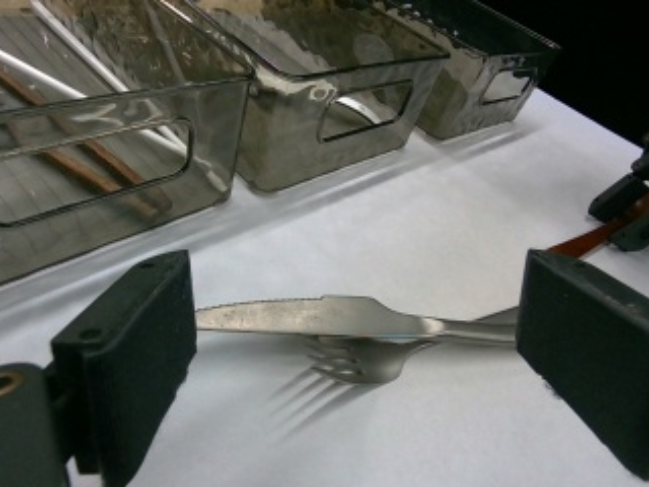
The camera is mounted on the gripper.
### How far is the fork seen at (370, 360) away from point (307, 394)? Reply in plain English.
The distance is about 33 millimetres.

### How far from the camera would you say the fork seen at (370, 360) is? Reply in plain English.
About 197 millimetres from the camera.

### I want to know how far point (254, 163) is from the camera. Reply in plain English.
About 249 millimetres.

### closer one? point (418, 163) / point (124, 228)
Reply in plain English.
That would be point (124, 228).

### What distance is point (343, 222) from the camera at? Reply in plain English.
That's 266 millimetres.

